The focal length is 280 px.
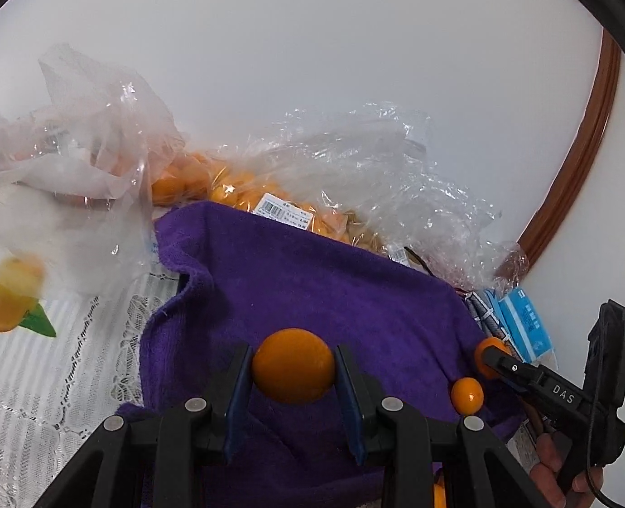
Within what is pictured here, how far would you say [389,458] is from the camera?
58mm

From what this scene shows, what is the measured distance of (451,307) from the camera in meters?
0.33

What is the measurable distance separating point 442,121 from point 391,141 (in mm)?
109

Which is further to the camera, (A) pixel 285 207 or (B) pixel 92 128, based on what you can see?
(A) pixel 285 207

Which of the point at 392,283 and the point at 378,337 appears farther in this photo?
the point at 392,283

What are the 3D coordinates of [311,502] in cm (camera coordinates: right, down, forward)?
(0.2, 9.8, 7.8)

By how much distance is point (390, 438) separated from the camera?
64 millimetres

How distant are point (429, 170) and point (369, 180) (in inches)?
4.86

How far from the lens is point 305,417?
0.14m

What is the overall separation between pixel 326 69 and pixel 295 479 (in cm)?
40.3

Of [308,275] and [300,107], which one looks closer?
[308,275]

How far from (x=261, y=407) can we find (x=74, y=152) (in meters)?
0.18

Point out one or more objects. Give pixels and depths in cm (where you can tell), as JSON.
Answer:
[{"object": "small orange fruit", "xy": [468, 396], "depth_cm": 19.4}, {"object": "mango-printed pack", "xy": [3, 307]}, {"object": "smooth orange fruit", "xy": [294, 366], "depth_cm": 9.9}, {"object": "crumpled bag", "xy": [48, 157]}, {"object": "purple towel", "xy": [297, 284], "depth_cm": 24.0}]

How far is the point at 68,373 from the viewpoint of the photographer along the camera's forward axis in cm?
9.0

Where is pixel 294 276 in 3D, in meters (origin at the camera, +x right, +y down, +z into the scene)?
(-0.016, 0.020, 0.244)

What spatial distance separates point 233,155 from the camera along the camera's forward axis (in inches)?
12.09

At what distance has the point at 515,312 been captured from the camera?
1.263 feet

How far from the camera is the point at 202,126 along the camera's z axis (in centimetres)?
30.4
